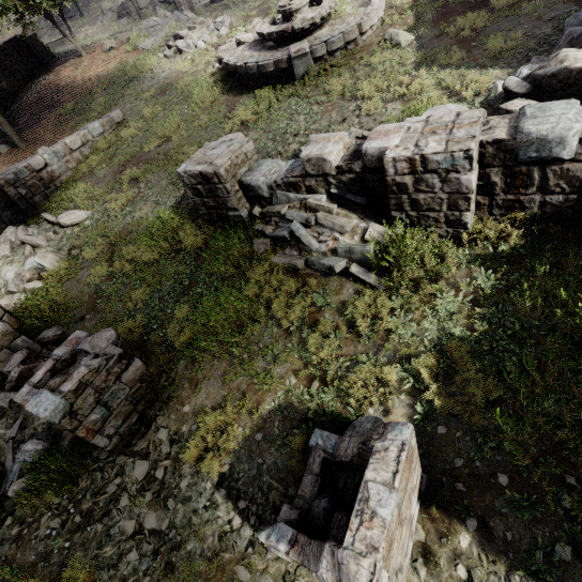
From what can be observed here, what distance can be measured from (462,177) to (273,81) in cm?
927

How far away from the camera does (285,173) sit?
6916mm

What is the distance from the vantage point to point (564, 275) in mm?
4649

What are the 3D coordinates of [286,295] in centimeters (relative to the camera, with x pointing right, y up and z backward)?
(-7, -9, -636)

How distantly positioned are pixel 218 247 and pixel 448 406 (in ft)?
17.7

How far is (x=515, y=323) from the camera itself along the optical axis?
458 centimetres

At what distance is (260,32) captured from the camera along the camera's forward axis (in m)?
12.2

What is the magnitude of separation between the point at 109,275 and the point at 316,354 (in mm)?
6458

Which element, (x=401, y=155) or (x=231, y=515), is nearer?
(x=231, y=515)

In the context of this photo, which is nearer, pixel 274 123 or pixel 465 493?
pixel 465 493

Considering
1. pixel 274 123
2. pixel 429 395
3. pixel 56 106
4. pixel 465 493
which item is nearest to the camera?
pixel 465 493

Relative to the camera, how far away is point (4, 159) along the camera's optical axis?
18.0 m

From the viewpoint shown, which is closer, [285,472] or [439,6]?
[285,472]

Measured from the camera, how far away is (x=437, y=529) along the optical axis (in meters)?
3.78

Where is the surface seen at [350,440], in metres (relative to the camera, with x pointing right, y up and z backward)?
(0.71, -1.75, -3.98)

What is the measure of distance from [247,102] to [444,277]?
391 inches

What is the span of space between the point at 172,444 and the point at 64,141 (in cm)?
1373

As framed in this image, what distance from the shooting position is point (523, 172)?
15.7ft

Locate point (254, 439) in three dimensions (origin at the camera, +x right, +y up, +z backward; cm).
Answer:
(-53, -219, -510)

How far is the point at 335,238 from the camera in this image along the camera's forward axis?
6.30 meters

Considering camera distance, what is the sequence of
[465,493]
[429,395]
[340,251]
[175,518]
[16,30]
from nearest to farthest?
[465,493] → [429,395] → [175,518] → [340,251] → [16,30]

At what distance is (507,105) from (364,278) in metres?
4.04

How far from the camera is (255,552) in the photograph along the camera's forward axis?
428 centimetres
